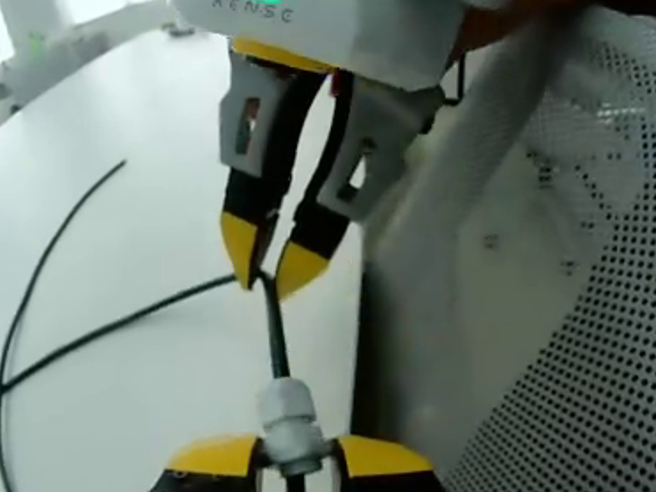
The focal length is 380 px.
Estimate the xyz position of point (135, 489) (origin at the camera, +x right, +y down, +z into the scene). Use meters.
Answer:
(-0.116, 0.149, 0.172)

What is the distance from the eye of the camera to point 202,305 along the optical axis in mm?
278

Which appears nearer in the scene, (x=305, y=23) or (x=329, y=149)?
(x=305, y=23)

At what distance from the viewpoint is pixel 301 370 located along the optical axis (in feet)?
0.771

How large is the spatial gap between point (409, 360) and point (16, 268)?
43.0 centimetres

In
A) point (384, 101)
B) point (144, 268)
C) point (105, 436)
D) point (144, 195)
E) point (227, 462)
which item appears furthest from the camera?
point (144, 195)

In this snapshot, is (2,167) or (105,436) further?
(2,167)

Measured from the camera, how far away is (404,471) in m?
0.080

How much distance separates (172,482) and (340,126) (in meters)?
0.128

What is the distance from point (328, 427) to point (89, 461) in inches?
6.48

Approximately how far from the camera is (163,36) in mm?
1399

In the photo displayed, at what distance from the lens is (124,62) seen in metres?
1.065

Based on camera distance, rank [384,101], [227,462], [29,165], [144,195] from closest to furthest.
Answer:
[227,462]
[384,101]
[144,195]
[29,165]

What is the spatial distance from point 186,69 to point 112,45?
1897mm

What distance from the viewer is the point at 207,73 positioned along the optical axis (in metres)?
0.750

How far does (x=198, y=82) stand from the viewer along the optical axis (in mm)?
706

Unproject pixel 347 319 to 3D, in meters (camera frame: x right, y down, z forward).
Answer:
(0.014, 0.052, 0.263)

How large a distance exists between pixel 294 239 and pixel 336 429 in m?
0.120

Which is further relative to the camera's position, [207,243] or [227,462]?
[207,243]

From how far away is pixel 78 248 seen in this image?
0.341 m

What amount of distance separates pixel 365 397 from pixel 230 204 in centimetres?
14.9

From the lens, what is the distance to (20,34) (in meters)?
1.739

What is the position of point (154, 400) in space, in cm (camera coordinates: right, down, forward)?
(-11.7, 10.5, 21.8)
